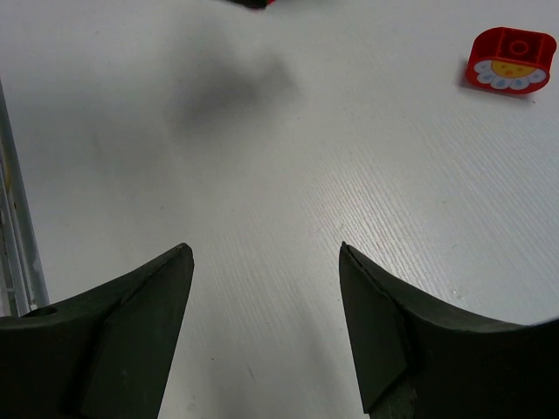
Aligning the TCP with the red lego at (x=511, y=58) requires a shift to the right.
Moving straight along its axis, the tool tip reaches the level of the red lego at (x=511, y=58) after 19.5 cm.
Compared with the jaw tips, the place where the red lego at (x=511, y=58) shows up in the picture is higher.
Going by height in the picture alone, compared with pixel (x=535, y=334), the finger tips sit higher.
